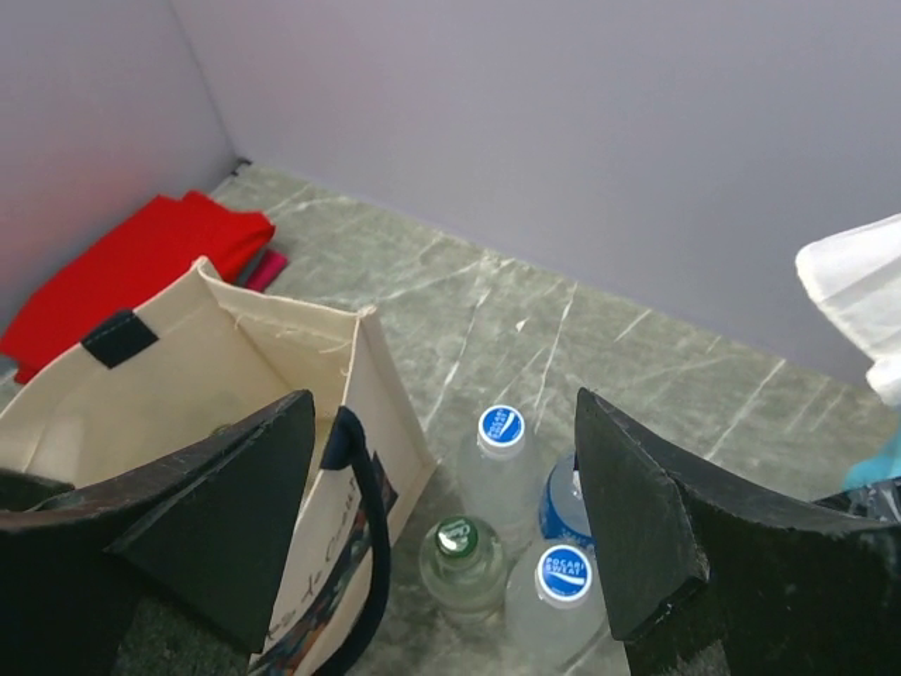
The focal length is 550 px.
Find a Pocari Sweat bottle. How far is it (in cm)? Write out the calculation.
Pixel: (499, 465)
Edge pixels: (459, 485), (540, 479)
Apparent size = sqrt((540 - 459)**2 + (485 - 479)**2) = 81 px
True size ~ 5.9 cm
Distance from the camera = focal length * true size / apparent size = 550 * 5.9 / 81 = 40.1 cm
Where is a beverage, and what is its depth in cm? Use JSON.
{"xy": [461, 552], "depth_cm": 34.7}
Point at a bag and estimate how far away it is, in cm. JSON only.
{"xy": [176, 369], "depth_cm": 39.8}
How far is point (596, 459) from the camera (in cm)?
12.2
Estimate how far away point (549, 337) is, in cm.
63.5
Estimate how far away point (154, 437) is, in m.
0.41
